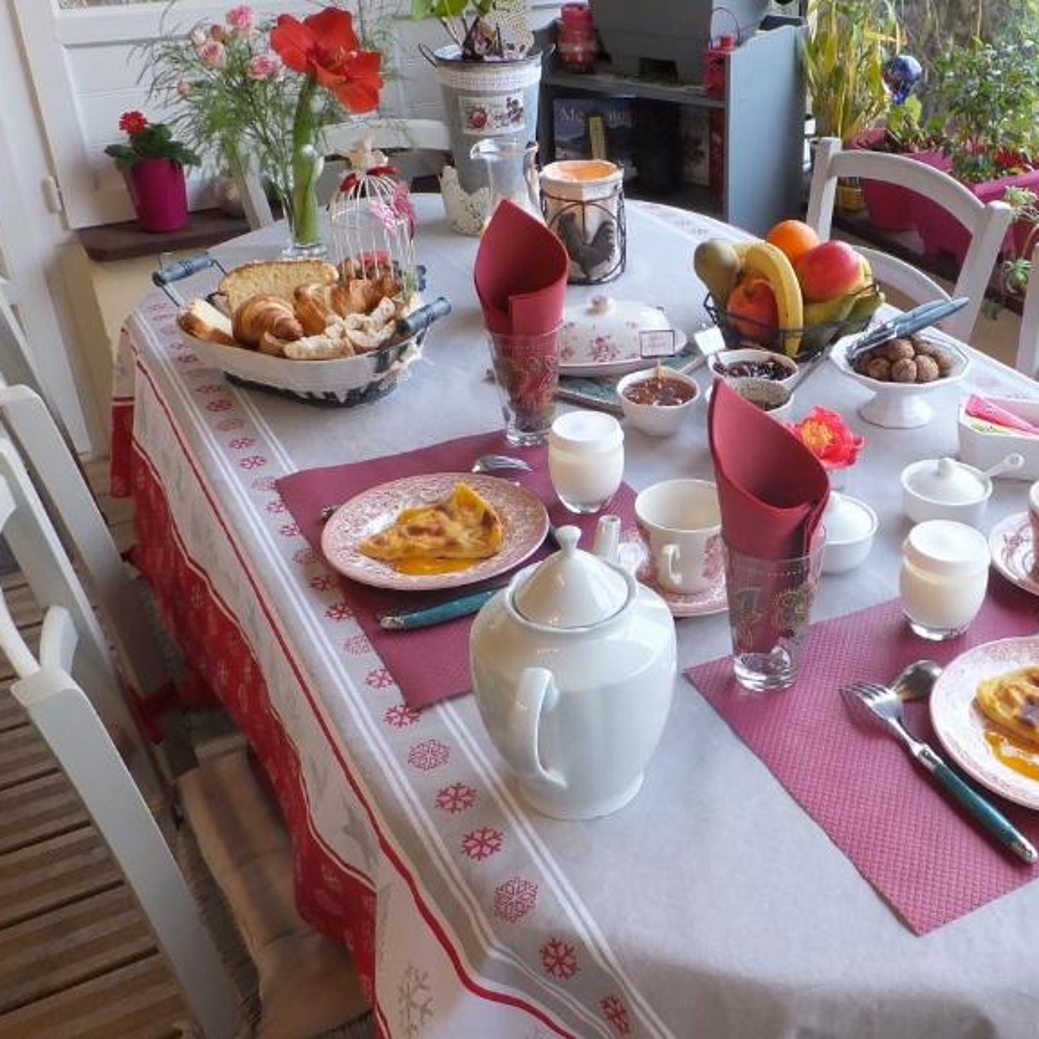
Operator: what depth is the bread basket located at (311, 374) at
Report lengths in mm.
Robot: 1556
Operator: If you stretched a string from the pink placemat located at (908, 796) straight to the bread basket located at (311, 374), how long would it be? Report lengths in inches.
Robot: 31.4
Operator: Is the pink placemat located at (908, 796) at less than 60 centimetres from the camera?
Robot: no
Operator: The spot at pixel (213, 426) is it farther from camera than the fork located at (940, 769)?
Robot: yes
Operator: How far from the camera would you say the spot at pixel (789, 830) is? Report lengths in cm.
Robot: 105.1
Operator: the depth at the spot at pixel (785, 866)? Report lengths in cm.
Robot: 102.3
